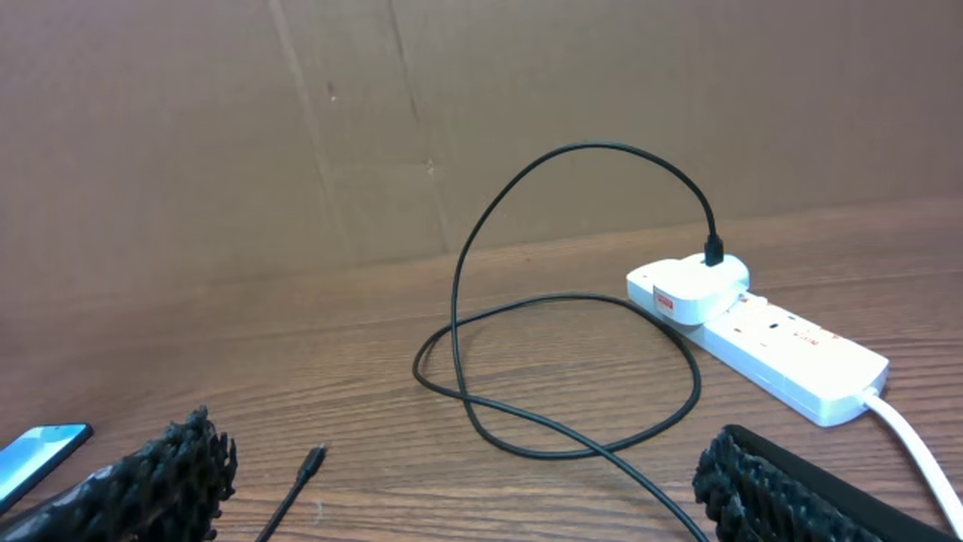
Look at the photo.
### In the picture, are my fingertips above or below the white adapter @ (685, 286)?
below

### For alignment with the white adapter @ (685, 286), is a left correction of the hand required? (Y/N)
N

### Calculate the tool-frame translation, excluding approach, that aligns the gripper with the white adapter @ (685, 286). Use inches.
right 6.2in and down 3.8in

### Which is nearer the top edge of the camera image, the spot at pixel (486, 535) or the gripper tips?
the gripper tips

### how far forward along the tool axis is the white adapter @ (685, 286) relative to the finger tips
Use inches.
10.4in

